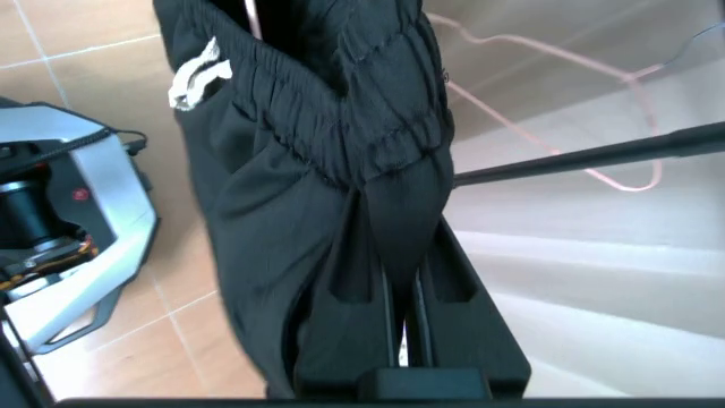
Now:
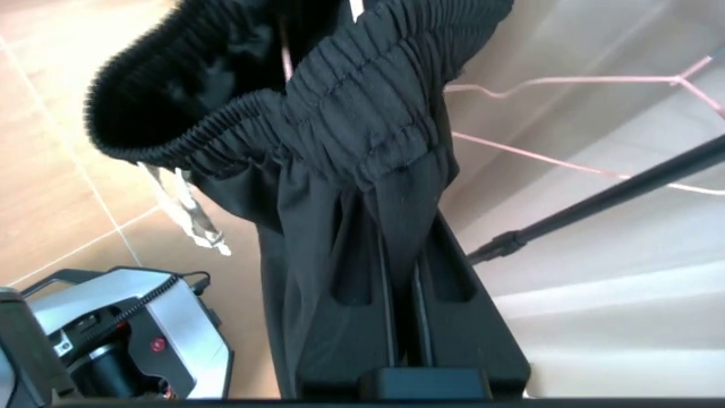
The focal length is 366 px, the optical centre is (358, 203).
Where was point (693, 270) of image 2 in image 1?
[577, 244]
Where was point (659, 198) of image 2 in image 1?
[576, 178]
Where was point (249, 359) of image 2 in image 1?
[176, 229]
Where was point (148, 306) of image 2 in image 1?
[74, 153]
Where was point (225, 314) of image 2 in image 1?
[158, 180]
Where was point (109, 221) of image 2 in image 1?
[33, 47]
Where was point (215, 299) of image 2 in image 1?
[150, 163]
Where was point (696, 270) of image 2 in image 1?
[578, 245]
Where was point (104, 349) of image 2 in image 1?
[19, 185]
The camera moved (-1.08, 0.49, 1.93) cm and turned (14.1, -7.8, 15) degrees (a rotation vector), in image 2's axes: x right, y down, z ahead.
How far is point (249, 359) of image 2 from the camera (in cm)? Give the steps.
Same point in image 1: (176, 229)
Lens distortion: small
With the camera's turn undone = (176, 229) rotated by (-14.1, 7.8, -15) degrees = (250, 359)
Parallax in x = 250 - 249 = 1 px, too small to triangulate
Depth ≈ 111.1 cm
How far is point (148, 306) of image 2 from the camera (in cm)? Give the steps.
Same point in image 1: (74, 153)
Lens distortion: small
With the camera's turn undone = (74, 153) rotated by (-14.1, 7.8, -15) degrees = (150, 307)
Parallax in x = 150 - 148 = 2 px, too small to triangulate
Depth ≈ 90.5 cm
